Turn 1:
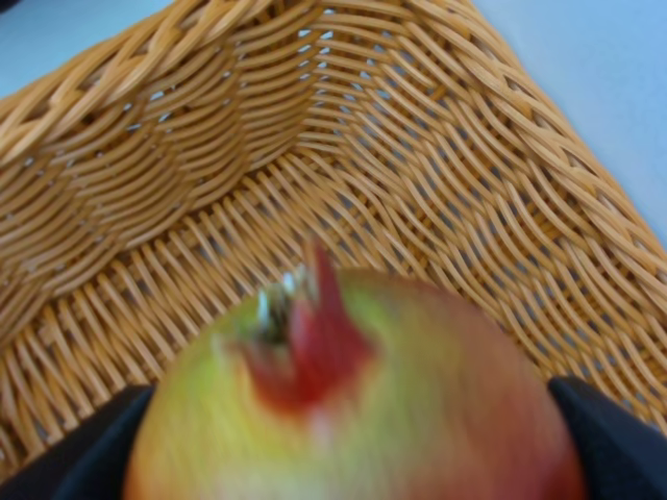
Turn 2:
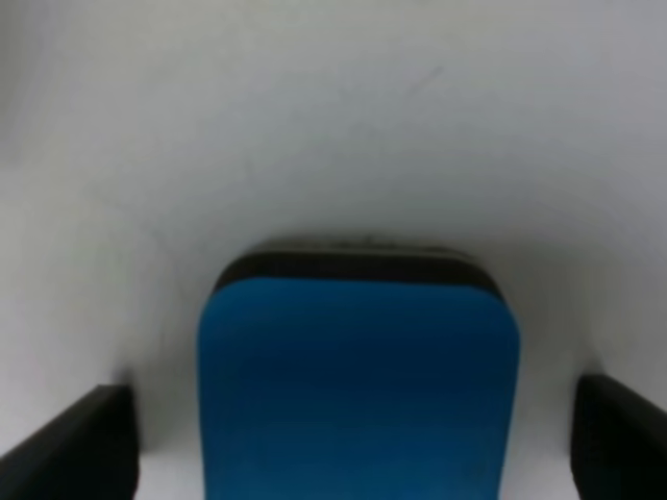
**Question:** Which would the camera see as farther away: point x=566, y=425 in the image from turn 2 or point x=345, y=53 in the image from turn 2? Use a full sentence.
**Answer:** Checking point x=566, y=425 in the image from turn 2 against point x=345, y=53 in the image from turn 2, the farther from the camera turns out to be point x=566, y=425 in the image from turn 2.

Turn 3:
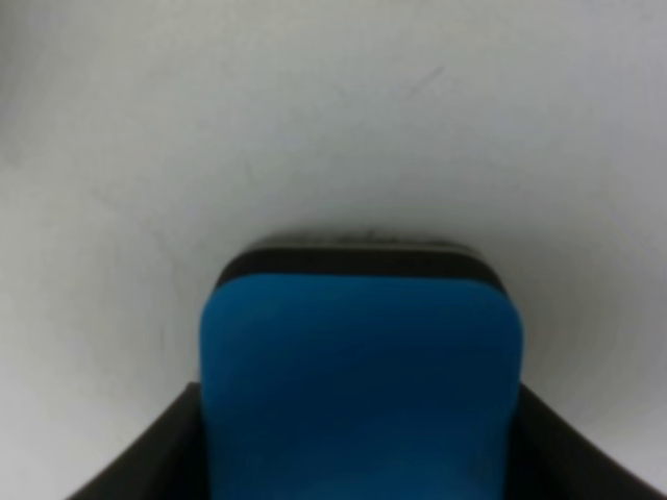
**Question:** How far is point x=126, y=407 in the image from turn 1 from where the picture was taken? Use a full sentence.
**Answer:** The distance between the lens and point x=126, y=407 in the image from turn 1 is 10.5 cm.

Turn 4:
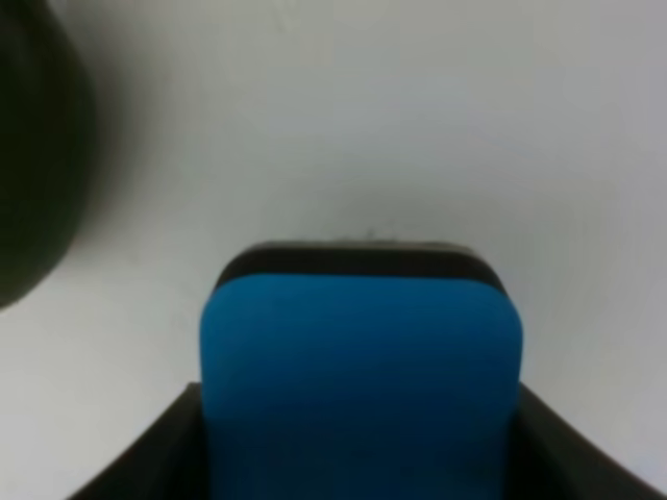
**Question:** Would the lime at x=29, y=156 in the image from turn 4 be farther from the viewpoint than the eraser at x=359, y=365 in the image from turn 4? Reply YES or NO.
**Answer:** YES

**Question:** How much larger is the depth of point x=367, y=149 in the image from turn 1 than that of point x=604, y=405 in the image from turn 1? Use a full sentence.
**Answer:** Subtracting the depth of point x=604, y=405 in the image from turn 1 from that of point x=367, y=149 in the image from turn 1 gives 9.6 cm.

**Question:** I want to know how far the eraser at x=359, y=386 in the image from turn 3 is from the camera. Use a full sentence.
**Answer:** The eraser at x=359, y=386 in the image from turn 3 is at a depth of 10.0 cm.

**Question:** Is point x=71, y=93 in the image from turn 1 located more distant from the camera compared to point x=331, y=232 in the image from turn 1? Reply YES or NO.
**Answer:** NO

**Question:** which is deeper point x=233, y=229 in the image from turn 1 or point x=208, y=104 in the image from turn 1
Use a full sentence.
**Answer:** Of point x=233, y=229 in the image from turn 1 and point x=208, y=104 in the image from turn 1, the one with the larger depth is point x=233, y=229 in the image from turn 1.

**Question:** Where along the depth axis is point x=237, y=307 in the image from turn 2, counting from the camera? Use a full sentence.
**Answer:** The camera is separated from point x=237, y=307 in the image from turn 2 by 9.6 cm.

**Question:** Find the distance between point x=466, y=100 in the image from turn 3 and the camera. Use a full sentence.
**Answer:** From where the picture was taken, point x=466, y=100 in the image from turn 3 is about 10.5 cm away.

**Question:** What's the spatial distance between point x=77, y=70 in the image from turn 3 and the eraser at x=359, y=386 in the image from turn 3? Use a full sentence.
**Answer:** The straight-line distance between point x=77, y=70 in the image from turn 3 and the eraser at x=359, y=386 in the image from turn 3 is 6.9 cm.

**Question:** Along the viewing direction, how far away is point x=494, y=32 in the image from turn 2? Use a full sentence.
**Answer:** The range from the camera to point x=494, y=32 in the image from turn 2 is 10.2 cm.

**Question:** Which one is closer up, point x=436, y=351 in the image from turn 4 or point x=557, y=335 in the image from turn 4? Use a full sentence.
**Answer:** Comparing point x=436, y=351 in the image from turn 4 and point x=557, y=335 in the image from turn 4, the smaller distance from the camera belongs to point x=436, y=351 in the image from turn 4.

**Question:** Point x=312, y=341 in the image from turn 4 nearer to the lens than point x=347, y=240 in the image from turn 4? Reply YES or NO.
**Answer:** YES

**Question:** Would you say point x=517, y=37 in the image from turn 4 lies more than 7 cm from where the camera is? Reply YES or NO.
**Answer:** YES

